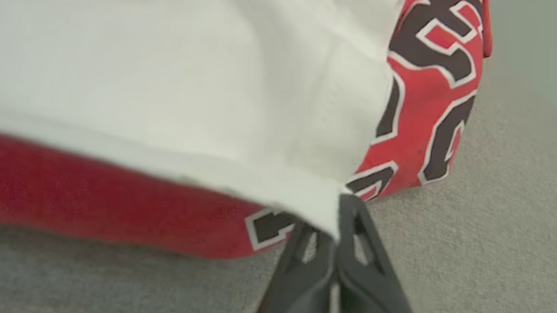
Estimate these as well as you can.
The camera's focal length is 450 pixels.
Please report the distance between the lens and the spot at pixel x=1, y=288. 9.5 cm
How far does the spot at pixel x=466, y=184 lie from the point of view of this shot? 22.0 cm
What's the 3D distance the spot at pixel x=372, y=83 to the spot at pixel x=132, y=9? 5.8 cm
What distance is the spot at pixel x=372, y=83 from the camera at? 11.0 cm
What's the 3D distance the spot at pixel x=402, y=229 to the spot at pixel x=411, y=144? 4.4 cm
